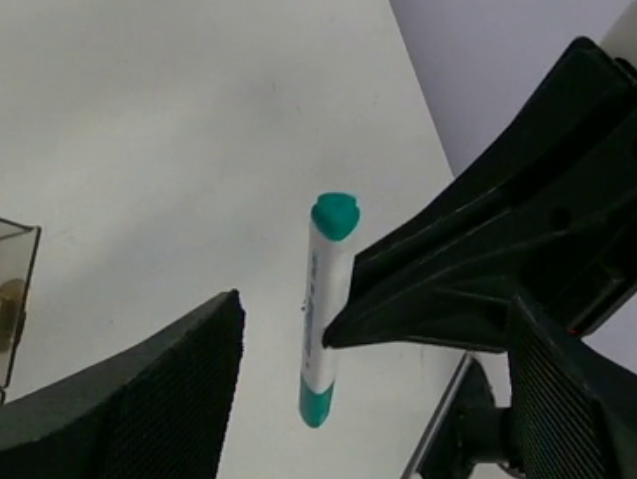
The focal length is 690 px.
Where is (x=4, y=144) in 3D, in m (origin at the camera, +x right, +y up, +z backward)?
(-0.182, 0.056, -0.419)

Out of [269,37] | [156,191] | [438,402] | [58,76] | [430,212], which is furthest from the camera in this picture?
[438,402]

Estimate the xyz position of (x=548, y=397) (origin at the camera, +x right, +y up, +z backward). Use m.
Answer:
(0.035, -0.024, -0.100)

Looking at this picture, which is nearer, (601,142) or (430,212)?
(601,142)

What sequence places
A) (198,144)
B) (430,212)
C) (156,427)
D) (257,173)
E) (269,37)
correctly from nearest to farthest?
(156,427), (430,212), (198,144), (257,173), (269,37)

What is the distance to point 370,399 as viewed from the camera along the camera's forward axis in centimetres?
68.3

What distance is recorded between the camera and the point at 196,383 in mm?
121

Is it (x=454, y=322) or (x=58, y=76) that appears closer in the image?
(x=454, y=322)

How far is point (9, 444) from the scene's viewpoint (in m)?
0.073

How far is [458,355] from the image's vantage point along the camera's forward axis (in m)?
0.840

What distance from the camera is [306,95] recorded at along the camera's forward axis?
67.7 centimetres

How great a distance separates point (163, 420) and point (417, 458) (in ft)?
2.164

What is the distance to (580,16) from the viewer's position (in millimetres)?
759

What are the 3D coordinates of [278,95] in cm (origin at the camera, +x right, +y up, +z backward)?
(-3.6, 13.4, -64.0)

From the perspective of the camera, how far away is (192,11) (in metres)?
0.563

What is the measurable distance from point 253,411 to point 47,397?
0.471 meters

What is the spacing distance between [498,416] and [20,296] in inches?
21.71

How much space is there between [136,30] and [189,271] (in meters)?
0.180

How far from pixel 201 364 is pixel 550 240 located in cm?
11.8

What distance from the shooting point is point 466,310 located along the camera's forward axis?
223 millimetres

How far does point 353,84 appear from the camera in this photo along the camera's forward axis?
75.3cm

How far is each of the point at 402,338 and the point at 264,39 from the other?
0.470 metres

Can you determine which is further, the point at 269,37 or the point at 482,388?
the point at 482,388
